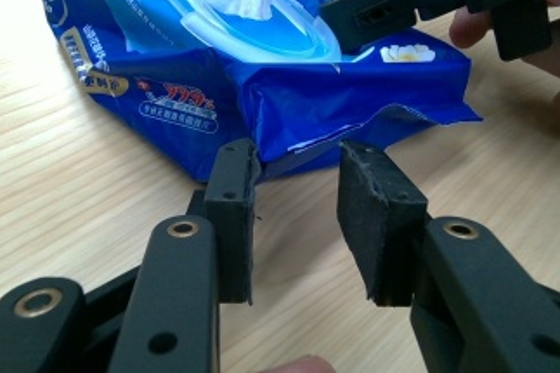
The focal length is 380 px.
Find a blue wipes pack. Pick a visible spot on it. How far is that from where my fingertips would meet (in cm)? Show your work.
Where the fingertips would meet: at (293, 171), depth ~ 11.2 cm
Blue wipes pack: at (195, 37), depth ~ 12.1 cm
Forward = object depth - fingertip depth = 12.1 - 11.2 = 0.9 cm
Right of the fingertips ~ -3.1 cm
Down from the fingertips ~ -4.3 cm
Straight-line distance = sqrt(forward**2 + right**2 + down**2) = sqrt(0.9**2 + (-3.1)**2 + (-4.3)**2) = 5.4 cm
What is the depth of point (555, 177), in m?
0.17
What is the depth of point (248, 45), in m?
0.13
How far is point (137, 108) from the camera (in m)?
0.14
